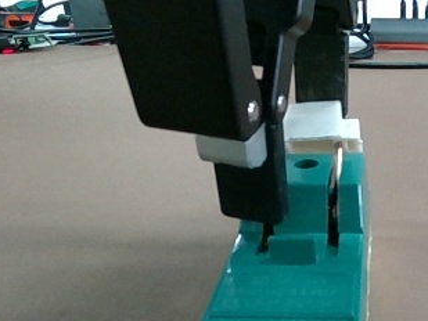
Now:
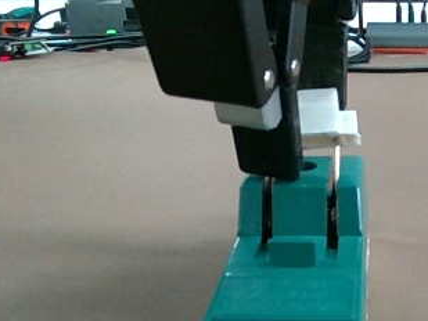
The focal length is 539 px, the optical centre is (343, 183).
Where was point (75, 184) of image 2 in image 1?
[77, 179]
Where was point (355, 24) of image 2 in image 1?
[359, 21]
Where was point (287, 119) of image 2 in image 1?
moved
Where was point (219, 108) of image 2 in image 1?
moved
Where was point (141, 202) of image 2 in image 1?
[143, 197]
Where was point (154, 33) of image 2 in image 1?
moved
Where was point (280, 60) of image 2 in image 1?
moved
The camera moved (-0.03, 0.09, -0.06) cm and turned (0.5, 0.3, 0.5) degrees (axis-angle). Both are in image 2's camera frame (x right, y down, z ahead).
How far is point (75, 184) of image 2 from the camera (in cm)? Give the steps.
Same point in image 1: (77, 179)
Lens distortion: small
Corrected for the turn = (77, 179) rotated by (-0.5, -0.3, -0.5) degrees = (73, 186)
Disparity in x = 73 - 75 = -2 px, too small to triangulate
Estimated depth: about 29.8 cm
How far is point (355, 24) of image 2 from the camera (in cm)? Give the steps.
Same point in image 1: (359, 21)
Lens distortion: small
Corrected for the turn = (359, 21) rotated by (-0.5, -0.3, -0.5) degrees = (355, 26)
Disparity in y = 26 - 24 = 2 px, too small to triangulate
Estimated depth: about 68.4 cm
